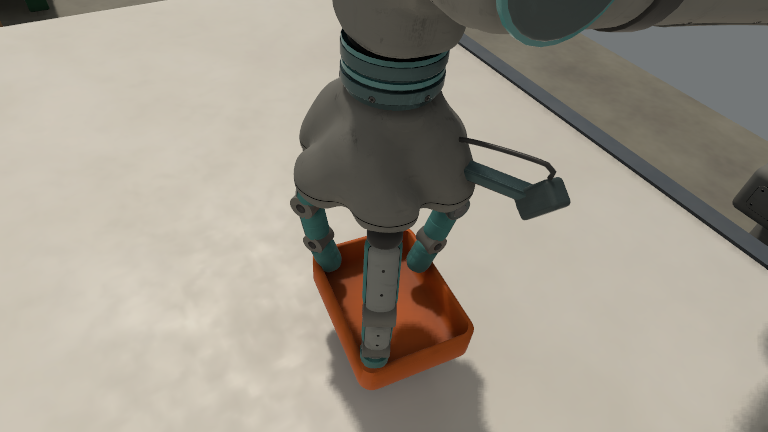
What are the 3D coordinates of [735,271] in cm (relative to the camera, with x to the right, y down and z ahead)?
(41.0, 6.5, 57.7)

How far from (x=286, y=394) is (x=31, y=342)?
245 mm

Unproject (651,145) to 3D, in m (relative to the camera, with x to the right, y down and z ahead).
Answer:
(1.227, -0.323, 2.266)

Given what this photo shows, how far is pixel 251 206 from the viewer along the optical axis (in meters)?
0.599

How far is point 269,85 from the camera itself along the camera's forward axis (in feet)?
2.570

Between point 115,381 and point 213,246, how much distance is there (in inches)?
6.57

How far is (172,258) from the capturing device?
21.16 inches

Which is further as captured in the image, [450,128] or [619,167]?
[619,167]

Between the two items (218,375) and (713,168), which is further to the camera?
(713,168)

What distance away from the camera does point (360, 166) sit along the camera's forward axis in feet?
0.886

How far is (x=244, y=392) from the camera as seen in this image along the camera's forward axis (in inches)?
17.35

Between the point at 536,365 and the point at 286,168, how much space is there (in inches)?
15.18

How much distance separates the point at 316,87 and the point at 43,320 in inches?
19.26

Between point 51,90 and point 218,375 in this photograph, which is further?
point 51,90

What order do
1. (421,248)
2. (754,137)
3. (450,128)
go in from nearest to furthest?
1. (450,128)
2. (421,248)
3. (754,137)

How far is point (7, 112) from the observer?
2.276 feet

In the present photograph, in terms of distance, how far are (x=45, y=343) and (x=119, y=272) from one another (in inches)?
3.62

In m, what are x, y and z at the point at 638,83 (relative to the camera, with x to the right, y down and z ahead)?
(1.364, -0.710, 2.648)

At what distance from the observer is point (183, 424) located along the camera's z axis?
0.418m

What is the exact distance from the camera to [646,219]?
2.058ft

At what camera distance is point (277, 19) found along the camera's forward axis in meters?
0.941

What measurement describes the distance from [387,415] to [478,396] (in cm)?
8.6

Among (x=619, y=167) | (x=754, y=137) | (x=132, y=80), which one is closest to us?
(x=619, y=167)
